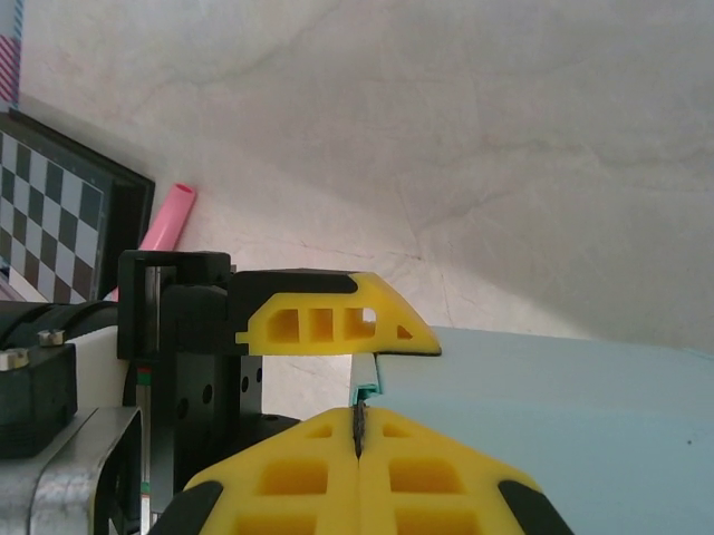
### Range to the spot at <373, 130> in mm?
298 mm

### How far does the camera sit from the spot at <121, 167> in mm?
451 mm

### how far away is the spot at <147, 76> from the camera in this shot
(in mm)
430 mm

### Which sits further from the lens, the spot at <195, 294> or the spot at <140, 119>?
the spot at <140, 119>

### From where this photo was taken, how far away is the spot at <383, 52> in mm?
289 mm

